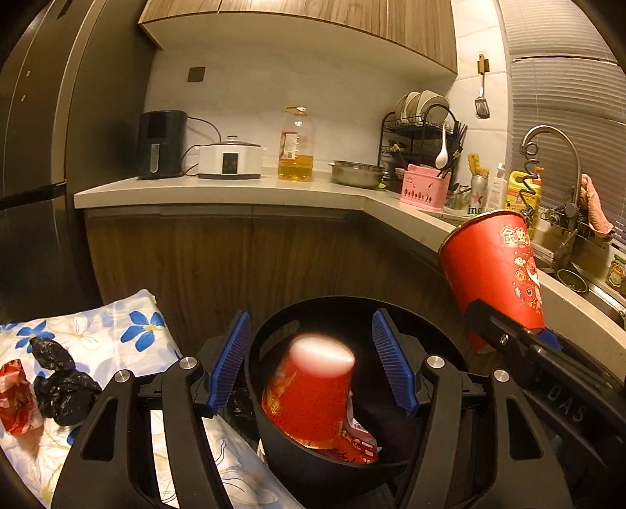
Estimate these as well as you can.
[request] Find the distance between the floral worktop at column 129, row 337 and the camera.
A) 0.27 m B) 0.15 m
[reply] A) 0.27 m
[request] How far away from the viewer does point column 123, row 279 sit?
A) 0.65 m B) 0.39 m
[reply] A) 0.65 m
[request] What depth does the camera see point column 407, row 349 at?
A) 0.02 m B) 0.04 m C) 0.08 m
[reply] C) 0.08 m
[request] Let me know the depth of point column 144, row 98.
A) 1.58 m B) 0.82 m
[reply] B) 0.82 m
[request] Point column 116, row 167 vs point column 470, row 352: is the first one nearer the camera?
A) No B) Yes
[reply] A) No
